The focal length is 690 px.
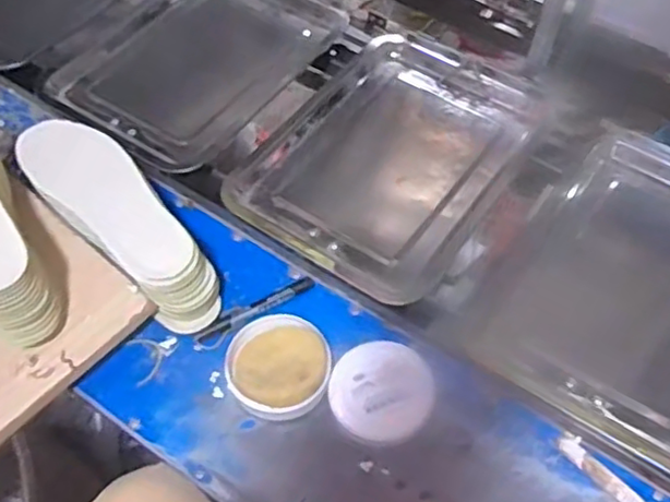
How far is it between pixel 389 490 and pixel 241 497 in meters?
0.138

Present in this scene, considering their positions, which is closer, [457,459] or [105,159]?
[457,459]

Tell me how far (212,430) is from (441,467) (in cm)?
22.8

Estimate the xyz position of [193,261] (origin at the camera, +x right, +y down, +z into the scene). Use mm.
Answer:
(-137, 11, 675)

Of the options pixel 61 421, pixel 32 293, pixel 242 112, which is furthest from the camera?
pixel 61 421

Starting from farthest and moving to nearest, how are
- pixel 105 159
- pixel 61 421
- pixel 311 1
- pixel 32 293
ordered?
pixel 61 421 > pixel 311 1 > pixel 105 159 > pixel 32 293

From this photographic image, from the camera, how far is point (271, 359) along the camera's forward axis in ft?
2.220

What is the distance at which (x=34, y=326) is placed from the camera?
25.65 inches

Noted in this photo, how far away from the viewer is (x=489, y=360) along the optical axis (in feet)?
2.265

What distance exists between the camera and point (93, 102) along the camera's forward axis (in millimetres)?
897

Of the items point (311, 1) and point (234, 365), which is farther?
point (311, 1)

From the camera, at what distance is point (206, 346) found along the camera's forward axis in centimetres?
73.6

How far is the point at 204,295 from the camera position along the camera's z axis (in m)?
0.710

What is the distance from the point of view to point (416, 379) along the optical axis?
685mm

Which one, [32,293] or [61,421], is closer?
[32,293]

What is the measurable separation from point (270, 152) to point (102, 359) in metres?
0.302

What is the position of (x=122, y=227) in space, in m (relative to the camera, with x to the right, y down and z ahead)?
(-0.206, -0.022, 0.682)

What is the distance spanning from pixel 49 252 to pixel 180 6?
455mm

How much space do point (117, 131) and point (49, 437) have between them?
2.243 ft

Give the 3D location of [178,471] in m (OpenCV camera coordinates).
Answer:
(-0.148, 0.210, 0.652)

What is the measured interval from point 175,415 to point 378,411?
0.666ft

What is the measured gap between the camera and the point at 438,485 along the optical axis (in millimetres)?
641

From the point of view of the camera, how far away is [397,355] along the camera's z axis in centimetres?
69.8
